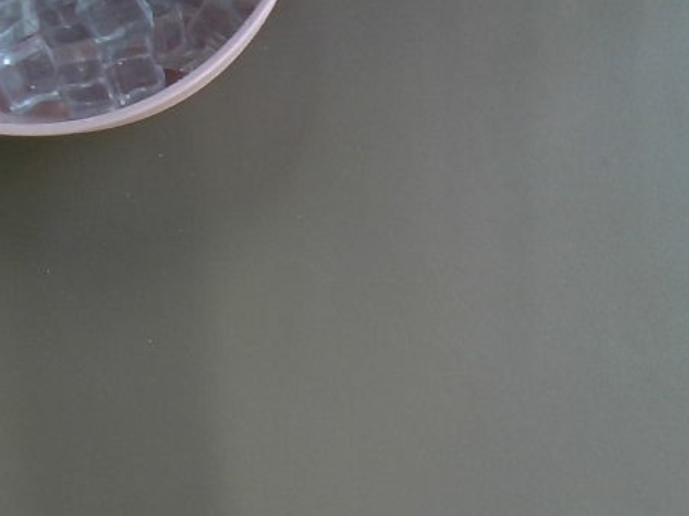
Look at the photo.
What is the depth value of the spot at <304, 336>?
342 millimetres.

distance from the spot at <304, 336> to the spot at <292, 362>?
14 millimetres.

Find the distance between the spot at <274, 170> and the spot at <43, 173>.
110 millimetres.

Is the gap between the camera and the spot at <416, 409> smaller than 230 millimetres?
No.

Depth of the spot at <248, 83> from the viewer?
340 millimetres.

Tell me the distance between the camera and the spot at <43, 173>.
335 millimetres.

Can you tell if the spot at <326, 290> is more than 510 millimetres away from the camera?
No.

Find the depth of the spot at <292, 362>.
341 millimetres.

